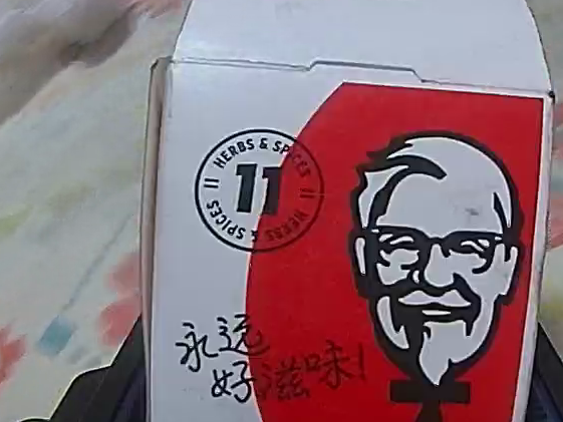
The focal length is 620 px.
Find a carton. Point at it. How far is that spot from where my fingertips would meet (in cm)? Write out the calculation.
Where the fingertips would meet: pixel (337, 313), depth ≈ 13.1 cm
Carton: pixel (344, 202), depth ≈ 8.2 cm
Forward = object depth − fingertip depth = 8.2 − 13.1 = -4.9 cm
Right of the fingertips ≈ 0.1 cm
Down from the fingertips ≈ -2.8 cm
Total distance = √(forward² + right² + down²) = √((-4.9)² + 0.1² + (-2.8)²) = 5.6 cm
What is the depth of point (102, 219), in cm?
23.7
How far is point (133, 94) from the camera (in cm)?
27.9
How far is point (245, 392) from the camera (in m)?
0.079
